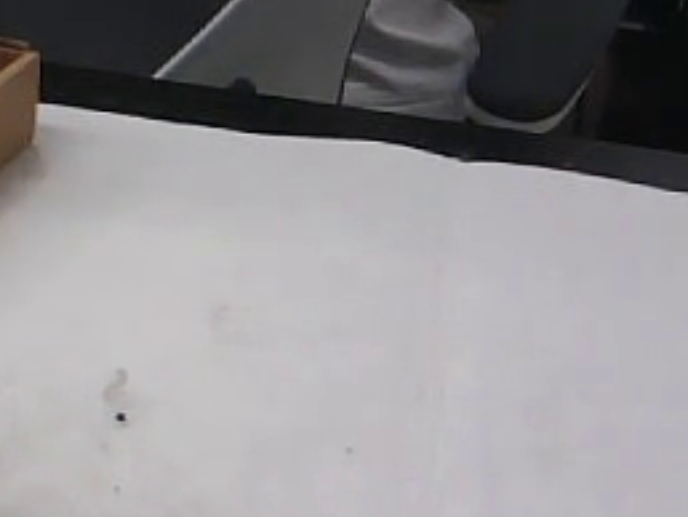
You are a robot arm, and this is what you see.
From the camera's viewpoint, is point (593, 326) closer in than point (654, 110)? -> yes
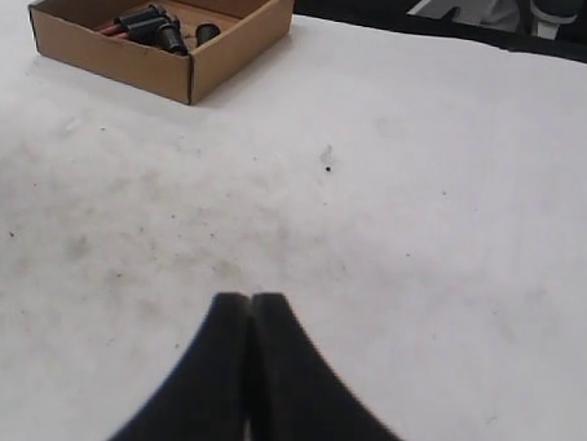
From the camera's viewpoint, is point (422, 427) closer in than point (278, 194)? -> yes
